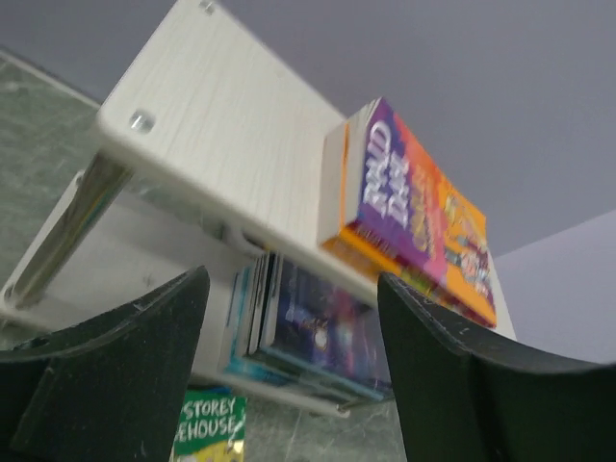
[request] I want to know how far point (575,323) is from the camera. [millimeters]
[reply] It's 782 mm away.
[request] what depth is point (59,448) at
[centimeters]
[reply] 6.6 cm from the camera.
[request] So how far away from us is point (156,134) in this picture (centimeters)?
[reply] About 20.8 cm from the camera.
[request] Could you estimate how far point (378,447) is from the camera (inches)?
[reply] I'd estimate 28.0 in.
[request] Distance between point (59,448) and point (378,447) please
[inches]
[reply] Looks like 30.1 in.
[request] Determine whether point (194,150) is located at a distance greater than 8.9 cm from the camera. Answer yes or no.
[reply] Yes.
